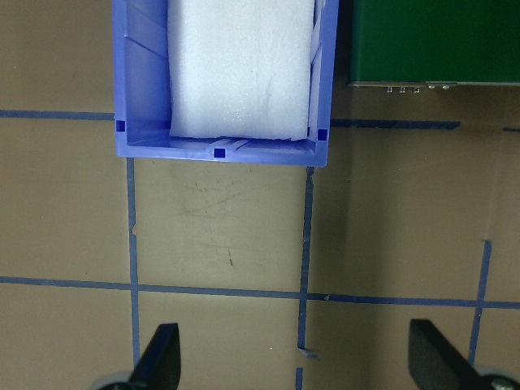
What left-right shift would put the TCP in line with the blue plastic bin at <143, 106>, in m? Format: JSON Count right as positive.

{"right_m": -0.137}

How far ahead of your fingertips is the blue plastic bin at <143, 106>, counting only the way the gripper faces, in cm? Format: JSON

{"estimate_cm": 24.2}

